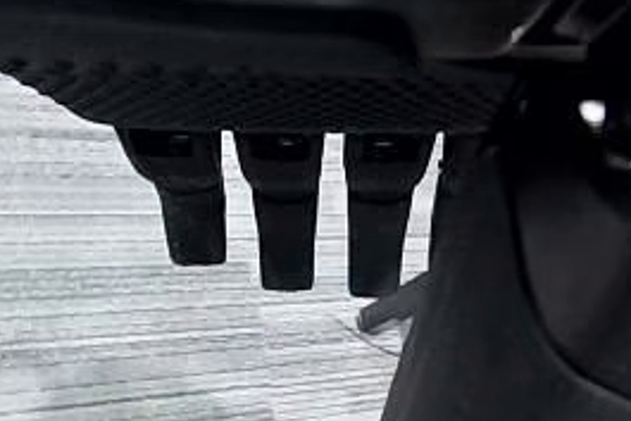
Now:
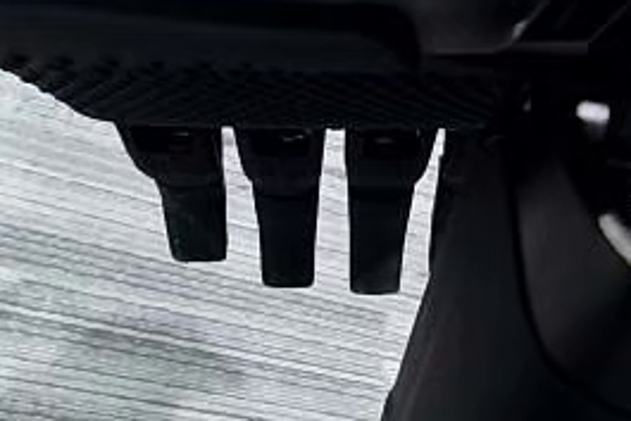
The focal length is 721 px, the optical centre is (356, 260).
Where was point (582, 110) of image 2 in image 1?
on the gripper
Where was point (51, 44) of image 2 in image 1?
on the gripper
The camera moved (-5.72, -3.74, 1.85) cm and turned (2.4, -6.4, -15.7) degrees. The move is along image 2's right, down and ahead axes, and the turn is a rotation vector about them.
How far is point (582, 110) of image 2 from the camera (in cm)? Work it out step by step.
Same point in image 1: it moves with the camera, so can't triangulate
Estimated depth ≈ 5.4 cm
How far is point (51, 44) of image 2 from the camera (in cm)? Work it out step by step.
Same point in image 1: it moves with the camera, so can't triangulate
Estimated depth ≈ 5.8 cm
